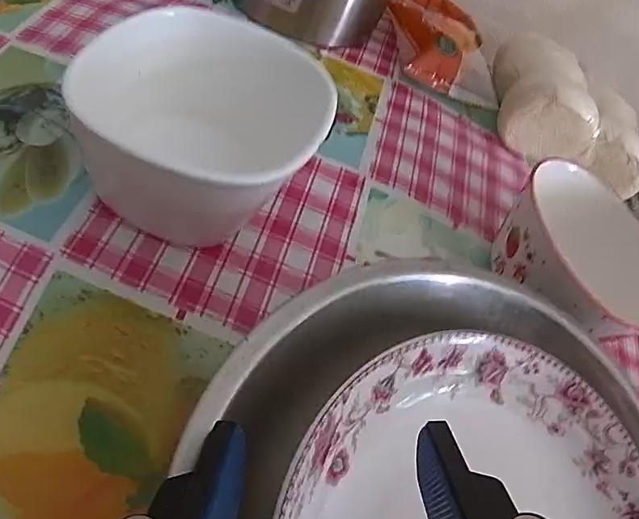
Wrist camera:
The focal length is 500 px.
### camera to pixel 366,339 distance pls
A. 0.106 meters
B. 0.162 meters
B.

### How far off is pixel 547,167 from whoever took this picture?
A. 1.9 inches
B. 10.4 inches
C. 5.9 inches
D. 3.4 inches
B.

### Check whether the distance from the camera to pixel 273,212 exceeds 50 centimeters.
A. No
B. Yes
A.

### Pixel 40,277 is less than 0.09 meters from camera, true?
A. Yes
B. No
B.

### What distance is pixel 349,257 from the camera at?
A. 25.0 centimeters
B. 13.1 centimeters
A.

